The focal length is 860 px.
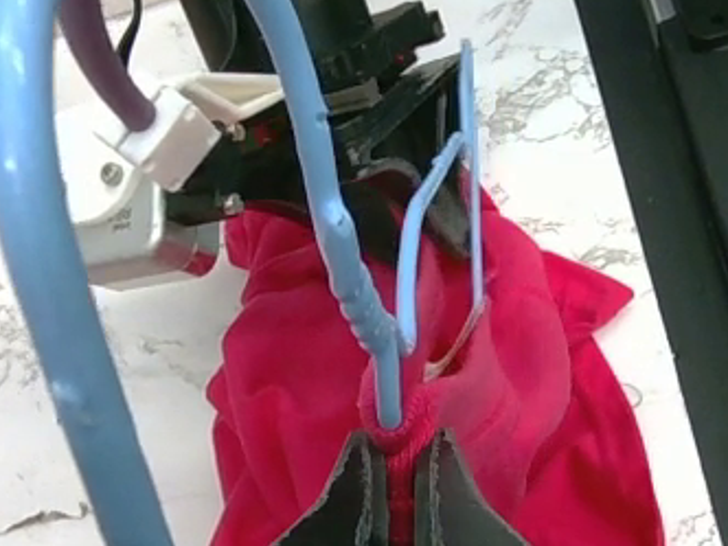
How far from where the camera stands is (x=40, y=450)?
1.455 feet

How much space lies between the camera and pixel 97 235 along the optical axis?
0.219 meters

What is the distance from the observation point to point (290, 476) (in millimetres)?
325

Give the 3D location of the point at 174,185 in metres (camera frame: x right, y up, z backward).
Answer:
(-0.045, 0.021, -0.211)

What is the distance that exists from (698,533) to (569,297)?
0.114 metres

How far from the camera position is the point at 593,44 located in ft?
1.502

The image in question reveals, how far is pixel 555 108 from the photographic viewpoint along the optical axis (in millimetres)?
441

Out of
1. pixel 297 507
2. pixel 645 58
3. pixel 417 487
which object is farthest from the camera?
pixel 645 58

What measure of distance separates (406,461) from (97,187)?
129 millimetres

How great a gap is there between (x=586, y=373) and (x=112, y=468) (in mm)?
317

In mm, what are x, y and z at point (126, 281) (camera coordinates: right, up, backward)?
(-64, -3, -239)

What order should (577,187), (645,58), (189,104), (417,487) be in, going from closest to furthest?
(417,487)
(189,104)
(577,187)
(645,58)

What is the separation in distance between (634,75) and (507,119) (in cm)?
6.9

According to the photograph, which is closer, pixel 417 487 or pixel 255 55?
pixel 417 487

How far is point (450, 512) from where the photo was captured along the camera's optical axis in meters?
0.100

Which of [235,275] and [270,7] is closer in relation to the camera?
[270,7]

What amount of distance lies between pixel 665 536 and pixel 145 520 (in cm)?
28.2

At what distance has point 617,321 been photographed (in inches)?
14.86

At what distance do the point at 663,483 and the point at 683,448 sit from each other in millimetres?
17

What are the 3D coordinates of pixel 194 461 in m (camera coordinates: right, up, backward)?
(-0.081, -0.091, -0.412)

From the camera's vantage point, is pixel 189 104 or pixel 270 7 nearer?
pixel 270 7

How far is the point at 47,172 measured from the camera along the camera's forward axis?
0.222 ft

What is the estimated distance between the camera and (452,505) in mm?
103
